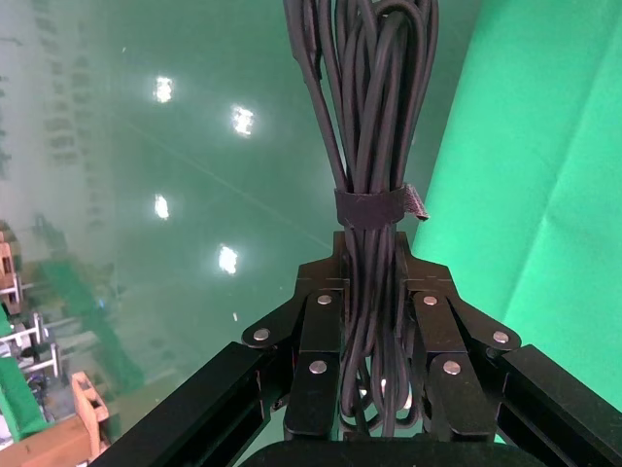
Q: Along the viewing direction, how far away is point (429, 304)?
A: It's 117 mm away.
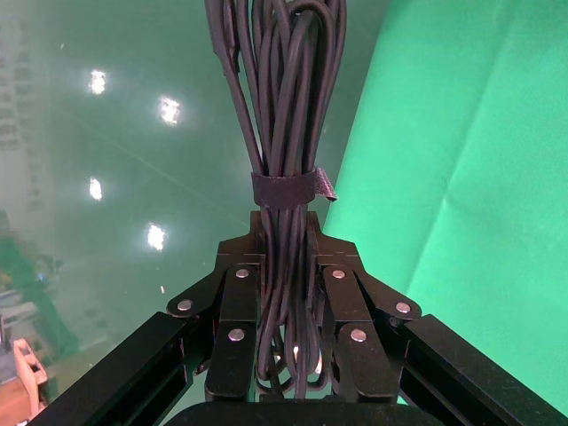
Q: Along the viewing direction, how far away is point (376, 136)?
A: It's 406 mm away.
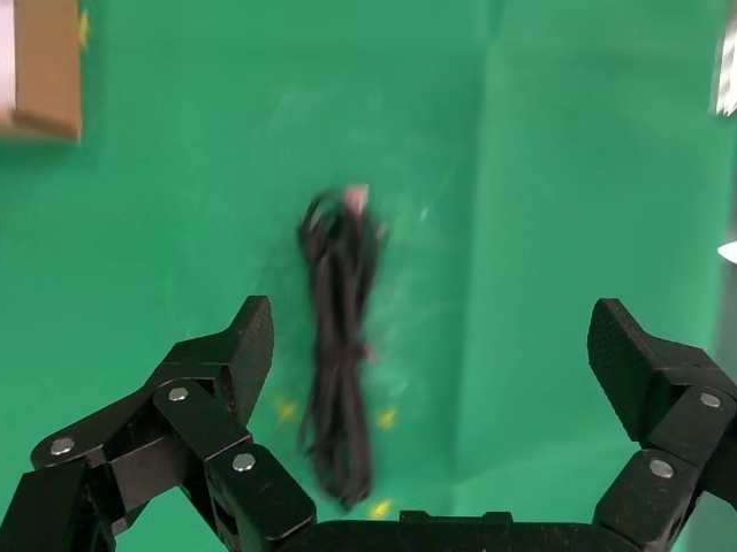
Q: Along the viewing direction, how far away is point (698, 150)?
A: It's 272 mm away.
